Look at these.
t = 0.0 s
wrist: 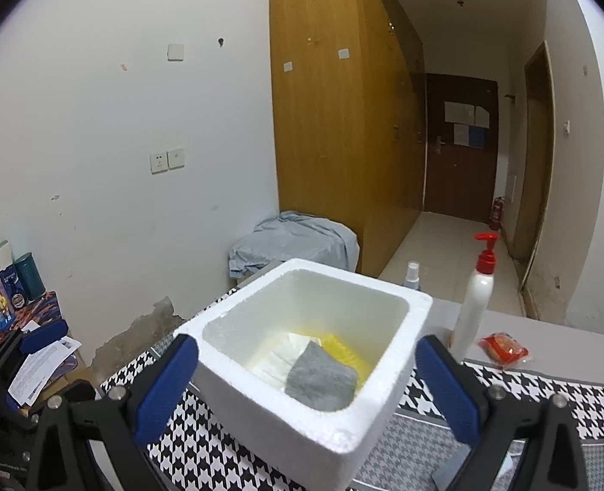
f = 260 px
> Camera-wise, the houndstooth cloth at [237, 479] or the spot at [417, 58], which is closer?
The houndstooth cloth at [237, 479]
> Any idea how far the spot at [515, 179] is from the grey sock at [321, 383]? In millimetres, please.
3265 mm
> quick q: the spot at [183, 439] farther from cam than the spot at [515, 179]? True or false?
False
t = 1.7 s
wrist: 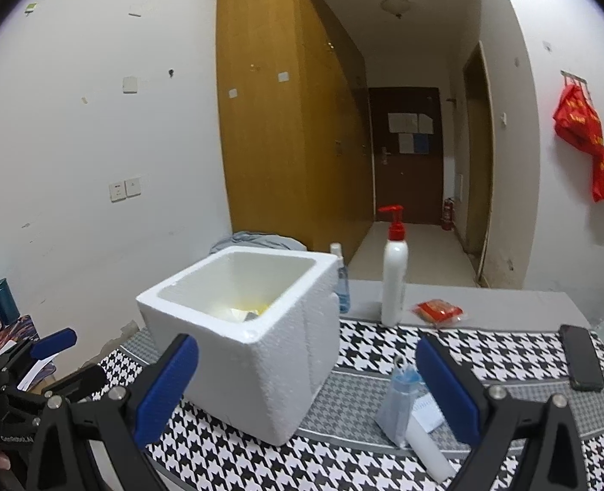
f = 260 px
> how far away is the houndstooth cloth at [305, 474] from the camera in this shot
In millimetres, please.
189 mm
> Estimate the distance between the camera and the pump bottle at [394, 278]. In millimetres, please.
386 mm
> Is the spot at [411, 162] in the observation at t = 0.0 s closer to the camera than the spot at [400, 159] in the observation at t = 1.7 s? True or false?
True
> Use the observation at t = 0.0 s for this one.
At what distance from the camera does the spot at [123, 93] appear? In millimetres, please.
742 mm
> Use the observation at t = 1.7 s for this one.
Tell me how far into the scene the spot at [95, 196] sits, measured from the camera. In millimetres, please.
864 mm
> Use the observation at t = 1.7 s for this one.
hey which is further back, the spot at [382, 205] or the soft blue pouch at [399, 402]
The spot at [382, 205]
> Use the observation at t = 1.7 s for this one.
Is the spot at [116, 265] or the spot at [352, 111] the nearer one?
The spot at [116, 265]
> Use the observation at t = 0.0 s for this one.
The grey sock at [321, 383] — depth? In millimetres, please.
251 mm
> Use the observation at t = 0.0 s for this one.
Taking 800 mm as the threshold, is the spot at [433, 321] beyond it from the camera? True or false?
False
